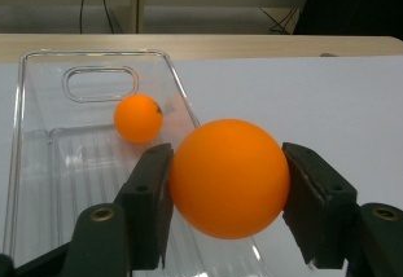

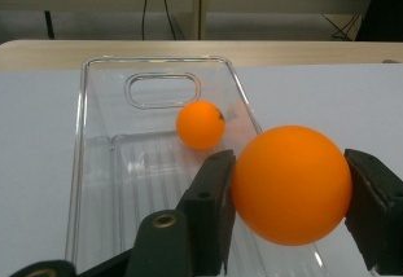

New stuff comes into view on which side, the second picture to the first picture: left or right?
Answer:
Right.
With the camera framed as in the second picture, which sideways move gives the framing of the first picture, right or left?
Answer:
Right.
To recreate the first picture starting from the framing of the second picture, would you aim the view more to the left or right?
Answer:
Right.
